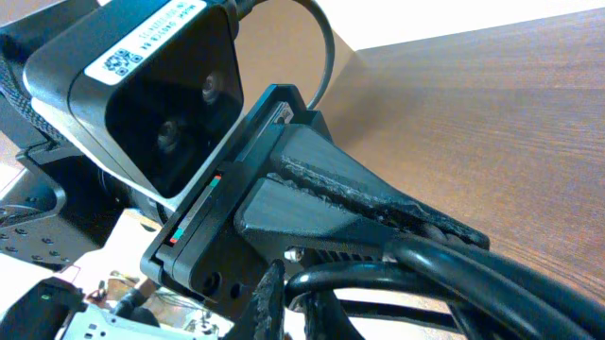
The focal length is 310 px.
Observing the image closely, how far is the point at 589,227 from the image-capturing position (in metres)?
0.337

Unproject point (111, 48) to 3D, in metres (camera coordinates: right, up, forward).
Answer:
(-0.043, 0.027, 0.069)

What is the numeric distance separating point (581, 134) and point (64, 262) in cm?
55.4

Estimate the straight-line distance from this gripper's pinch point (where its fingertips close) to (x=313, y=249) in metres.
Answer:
0.015

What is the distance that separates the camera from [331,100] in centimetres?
98.0

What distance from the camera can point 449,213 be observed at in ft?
1.546

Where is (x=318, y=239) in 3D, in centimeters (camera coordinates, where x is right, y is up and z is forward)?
(0.6, -2.3, 10.0)

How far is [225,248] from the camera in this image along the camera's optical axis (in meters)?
0.106

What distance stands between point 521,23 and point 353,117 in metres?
0.400

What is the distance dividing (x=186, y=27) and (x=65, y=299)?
42.7 centimetres

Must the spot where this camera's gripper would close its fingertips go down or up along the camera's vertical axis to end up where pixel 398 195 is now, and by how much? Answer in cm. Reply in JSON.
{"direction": "up", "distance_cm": 2.6}

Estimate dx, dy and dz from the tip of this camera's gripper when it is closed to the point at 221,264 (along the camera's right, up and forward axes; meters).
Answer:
(-0.027, 0.001, 0.011)

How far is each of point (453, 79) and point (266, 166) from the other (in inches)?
24.43

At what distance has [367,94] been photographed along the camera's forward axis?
835 millimetres

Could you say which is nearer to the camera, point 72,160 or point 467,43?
point 72,160

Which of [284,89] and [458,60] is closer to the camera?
[284,89]

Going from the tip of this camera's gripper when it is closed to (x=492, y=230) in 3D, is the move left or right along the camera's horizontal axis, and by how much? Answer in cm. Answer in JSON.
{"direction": "right", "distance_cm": 25.9}

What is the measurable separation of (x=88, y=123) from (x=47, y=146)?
10.5cm

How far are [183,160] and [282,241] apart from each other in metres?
0.043

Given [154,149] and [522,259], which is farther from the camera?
[522,259]

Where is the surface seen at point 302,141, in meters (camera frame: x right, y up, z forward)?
(0.001, 0.011, 0.120)

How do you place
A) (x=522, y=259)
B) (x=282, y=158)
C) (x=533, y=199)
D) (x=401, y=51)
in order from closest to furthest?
(x=282, y=158)
(x=522, y=259)
(x=533, y=199)
(x=401, y=51)

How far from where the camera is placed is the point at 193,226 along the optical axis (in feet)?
0.355

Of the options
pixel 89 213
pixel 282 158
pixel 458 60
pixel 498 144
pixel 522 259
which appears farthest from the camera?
pixel 458 60

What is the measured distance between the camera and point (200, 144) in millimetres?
100

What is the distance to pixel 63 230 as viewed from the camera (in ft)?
0.543

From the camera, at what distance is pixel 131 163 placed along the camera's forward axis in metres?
0.079
